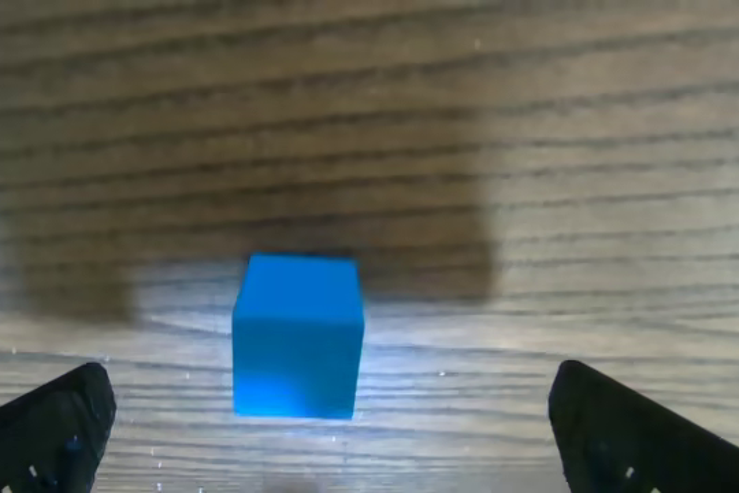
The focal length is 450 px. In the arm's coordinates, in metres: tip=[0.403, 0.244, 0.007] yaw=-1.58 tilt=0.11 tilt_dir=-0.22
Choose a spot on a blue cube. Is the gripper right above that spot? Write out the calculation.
Blue cube: at (297, 336)
Where the gripper would land: (326, 388)
Gap right in the picture ≈ -0.006 m
Gap up in the picture ≈ 0.016 m
Picture right, in the arm's axes = (cos(yaw), sin(yaw)) = (cos(-1.58), sin(-1.58)) = (-0.009, -1.000)
Picture up, in the arm's axes = (-sin(yaw), cos(yaw)) = (1.000, -0.009)
Move = gap right × picture right + gap up × picture up = -0.006 × (-0.009, -1.000) + 0.016 × (1.000, -0.009) = (0.016, 0.006) m
Goal = tip + move = (0.403, 0.244) + (0.016, 0.006) = (0.419, 0.250) m
Length of the move = √(0.016² + 0.006²) = 0.017 m
Lined up (within 0.02 m)? 0.017 < 0.02, so yes
